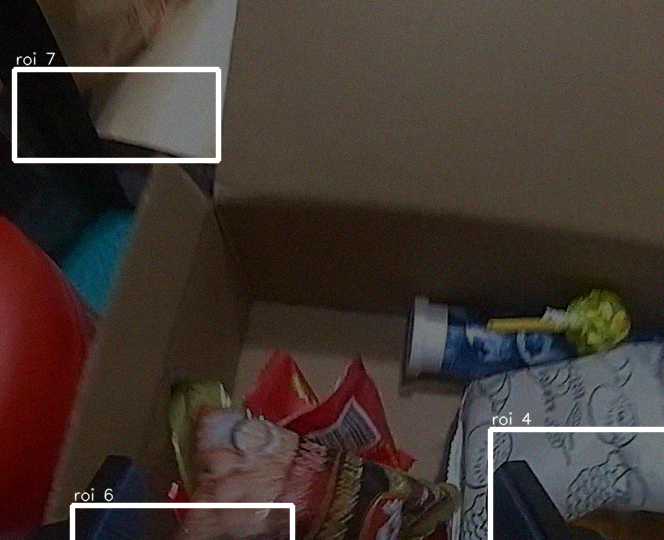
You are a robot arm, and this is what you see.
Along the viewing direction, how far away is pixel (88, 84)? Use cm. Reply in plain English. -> Around 26.0 cm.
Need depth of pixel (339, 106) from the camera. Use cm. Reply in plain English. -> Depth: 20.4 cm.
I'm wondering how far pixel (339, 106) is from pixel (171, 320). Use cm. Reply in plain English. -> roughly 9.1 cm
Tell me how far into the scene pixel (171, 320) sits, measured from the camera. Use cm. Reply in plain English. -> The depth is 19.0 cm.
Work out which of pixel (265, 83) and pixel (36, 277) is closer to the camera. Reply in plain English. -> That would be pixel (36, 277).
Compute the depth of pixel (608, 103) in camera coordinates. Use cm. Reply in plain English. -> 19.3 cm from the camera.
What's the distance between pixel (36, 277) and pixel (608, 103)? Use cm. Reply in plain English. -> I get 19.0 cm.
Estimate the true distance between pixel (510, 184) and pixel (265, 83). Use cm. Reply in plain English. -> It comes to 9.2 cm.
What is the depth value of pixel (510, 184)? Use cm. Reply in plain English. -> 20.0 cm.
